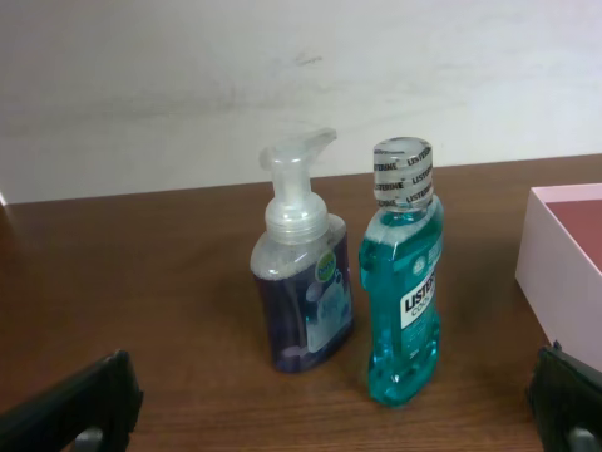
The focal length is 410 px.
In image terms, is the teal Listerine bottle left of the end effector?
1. No 2. Yes
1. No
how much further forward from the fingertips to the teal Listerine bottle
1. 4.5 inches 2. 6.5 inches 3. 9.4 inches
1. 4.5 inches
